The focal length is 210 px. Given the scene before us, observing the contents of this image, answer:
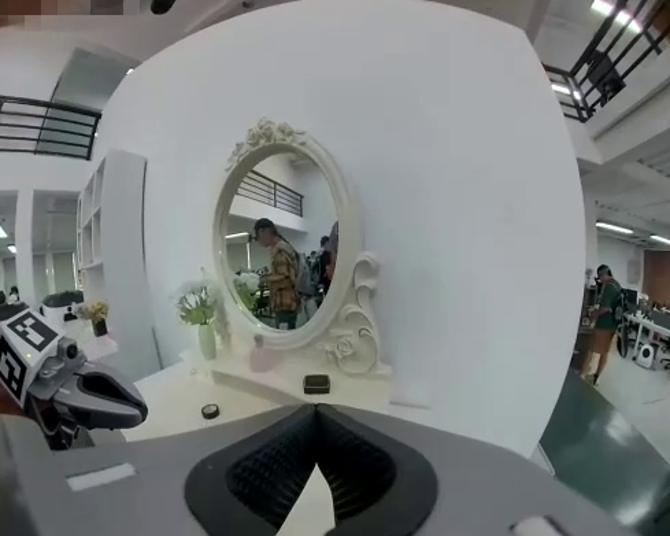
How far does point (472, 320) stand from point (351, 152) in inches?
20.67

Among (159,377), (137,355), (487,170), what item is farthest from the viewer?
(137,355)

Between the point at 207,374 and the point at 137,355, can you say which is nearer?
the point at 207,374

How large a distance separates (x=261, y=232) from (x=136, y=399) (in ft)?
1.935

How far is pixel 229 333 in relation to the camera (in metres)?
0.674

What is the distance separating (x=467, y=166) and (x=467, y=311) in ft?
1.165

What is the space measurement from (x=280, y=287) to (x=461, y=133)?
671 mm

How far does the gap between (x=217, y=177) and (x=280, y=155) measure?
10.54 inches

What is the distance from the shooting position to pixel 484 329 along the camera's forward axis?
44.7cm

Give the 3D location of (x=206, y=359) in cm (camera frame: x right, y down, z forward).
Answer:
(-44.4, 30.7, 58.7)

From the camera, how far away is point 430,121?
47.2 centimetres

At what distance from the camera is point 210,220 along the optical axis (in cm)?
67.5

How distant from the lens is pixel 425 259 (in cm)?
48.7

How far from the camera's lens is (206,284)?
59.1 centimetres

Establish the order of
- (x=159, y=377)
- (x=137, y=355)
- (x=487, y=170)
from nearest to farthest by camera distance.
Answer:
(x=487, y=170)
(x=159, y=377)
(x=137, y=355)

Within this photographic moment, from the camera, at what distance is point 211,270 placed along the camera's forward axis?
2.195ft

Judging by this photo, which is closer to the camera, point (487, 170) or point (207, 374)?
point (487, 170)

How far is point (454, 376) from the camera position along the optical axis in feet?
1.526

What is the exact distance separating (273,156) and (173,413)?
0.846m

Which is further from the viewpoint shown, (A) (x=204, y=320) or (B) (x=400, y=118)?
(A) (x=204, y=320)

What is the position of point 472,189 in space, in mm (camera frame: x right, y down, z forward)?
(331, -196, 454)

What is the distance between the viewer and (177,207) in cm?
80.5

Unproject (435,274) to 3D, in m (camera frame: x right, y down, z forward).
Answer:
(0.242, 0.012, 0.481)
